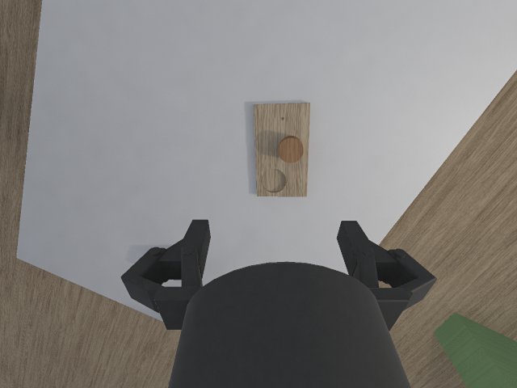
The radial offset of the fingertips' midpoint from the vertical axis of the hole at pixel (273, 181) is 5.5 centimeters.
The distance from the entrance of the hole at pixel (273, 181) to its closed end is 0.7 centimeters.
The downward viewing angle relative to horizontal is 68 degrees.
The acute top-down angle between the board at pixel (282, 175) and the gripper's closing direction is 87 degrees.
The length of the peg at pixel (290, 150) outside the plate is 2.2 centimeters.
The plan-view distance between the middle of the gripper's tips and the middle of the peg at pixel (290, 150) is 1.1 centimeters.
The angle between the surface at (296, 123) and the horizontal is 0 degrees.
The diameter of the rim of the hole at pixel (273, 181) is 3.9 centimeters.
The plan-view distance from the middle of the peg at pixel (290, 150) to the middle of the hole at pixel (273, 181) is 5.7 centimeters.
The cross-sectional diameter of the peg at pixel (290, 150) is 3.4 centimeters.
